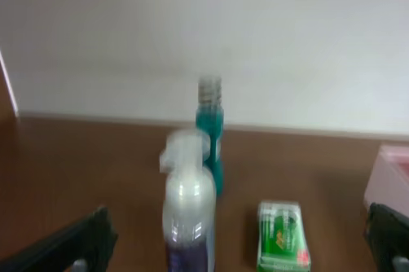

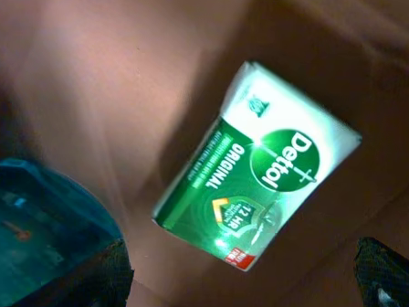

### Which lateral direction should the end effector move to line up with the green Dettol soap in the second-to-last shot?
right

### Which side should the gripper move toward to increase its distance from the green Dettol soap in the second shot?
left

